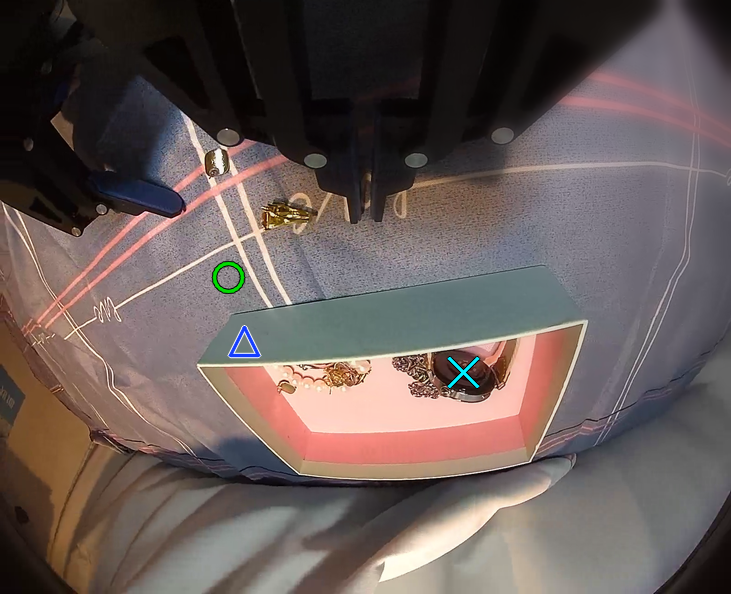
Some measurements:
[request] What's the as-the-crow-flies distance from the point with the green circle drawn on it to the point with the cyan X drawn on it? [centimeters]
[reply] 14.9 cm.
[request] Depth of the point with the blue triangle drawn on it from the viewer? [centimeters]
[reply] 14.2 cm.
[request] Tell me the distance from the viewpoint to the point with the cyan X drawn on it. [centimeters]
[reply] 14.7 cm.
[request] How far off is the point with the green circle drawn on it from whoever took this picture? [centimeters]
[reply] 15.6 cm.
